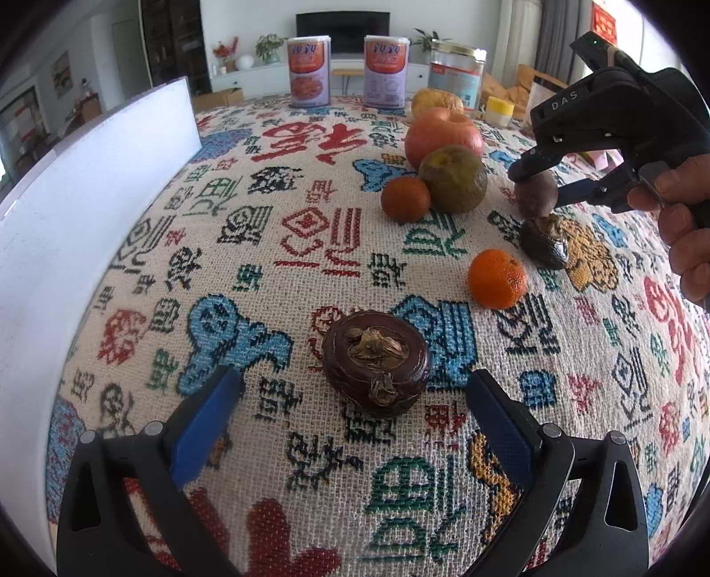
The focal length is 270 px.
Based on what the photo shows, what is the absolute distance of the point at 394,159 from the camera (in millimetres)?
235

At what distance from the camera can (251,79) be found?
1.993 meters

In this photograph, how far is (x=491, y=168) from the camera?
23.8cm

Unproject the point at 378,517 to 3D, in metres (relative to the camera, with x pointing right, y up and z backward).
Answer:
(0.010, -0.086, -0.079)

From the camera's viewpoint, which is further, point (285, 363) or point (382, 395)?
point (285, 363)

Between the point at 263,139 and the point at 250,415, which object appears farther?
the point at 263,139

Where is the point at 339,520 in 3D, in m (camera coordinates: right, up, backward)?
(-0.005, -0.087, -0.078)

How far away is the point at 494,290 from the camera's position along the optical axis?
12.3 cm

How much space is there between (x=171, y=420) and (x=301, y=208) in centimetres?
15.8

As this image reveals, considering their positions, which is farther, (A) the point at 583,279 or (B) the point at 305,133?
(B) the point at 305,133

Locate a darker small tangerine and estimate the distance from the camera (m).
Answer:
(405,199), 0.160 m

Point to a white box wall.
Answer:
(89, 213)

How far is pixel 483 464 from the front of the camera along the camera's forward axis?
0.089 meters

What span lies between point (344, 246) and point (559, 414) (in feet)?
0.508

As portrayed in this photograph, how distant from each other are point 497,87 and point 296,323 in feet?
7.473

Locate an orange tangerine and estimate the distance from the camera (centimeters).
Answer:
[497,278], 12.1 centimeters

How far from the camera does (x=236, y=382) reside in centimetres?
10.3

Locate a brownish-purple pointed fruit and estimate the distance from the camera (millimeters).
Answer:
(536, 193), 166 millimeters

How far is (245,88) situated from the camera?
6.747ft

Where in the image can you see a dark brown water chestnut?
[376,362]

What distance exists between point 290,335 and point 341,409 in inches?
1.69

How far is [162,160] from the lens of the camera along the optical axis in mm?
201

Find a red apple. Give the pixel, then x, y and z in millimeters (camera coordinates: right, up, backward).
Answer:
[443, 136], at (71, 122, -178)
